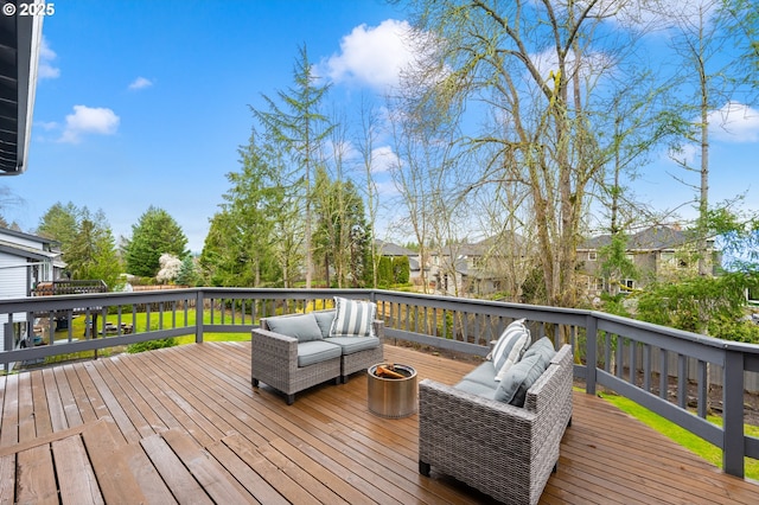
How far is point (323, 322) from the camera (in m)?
3.97
